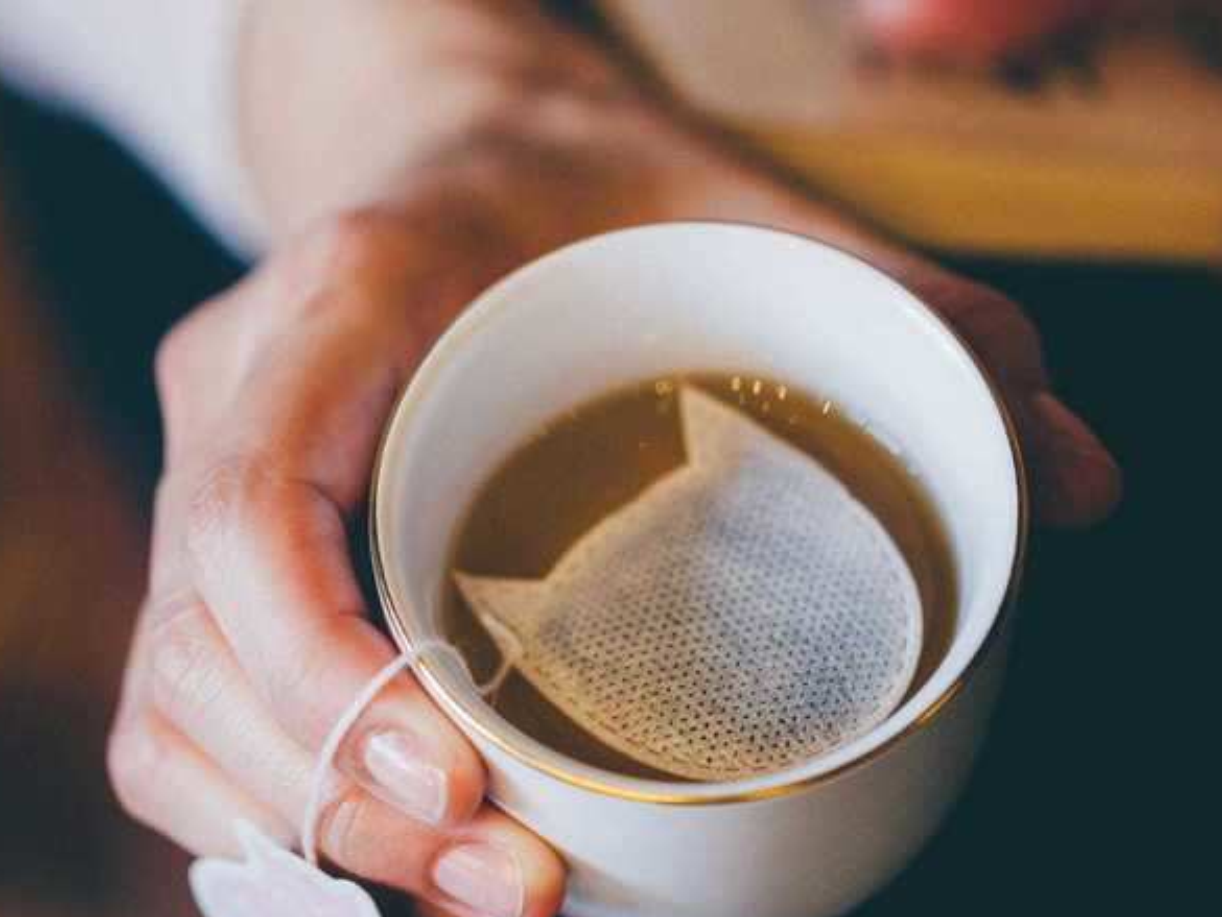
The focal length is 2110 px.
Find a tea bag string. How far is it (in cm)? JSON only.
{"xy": [347, 725], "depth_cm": 25.1}
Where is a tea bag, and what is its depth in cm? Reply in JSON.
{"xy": [719, 613], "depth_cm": 26.6}
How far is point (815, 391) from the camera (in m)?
0.293
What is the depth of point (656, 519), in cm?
27.9
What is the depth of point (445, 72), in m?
0.364
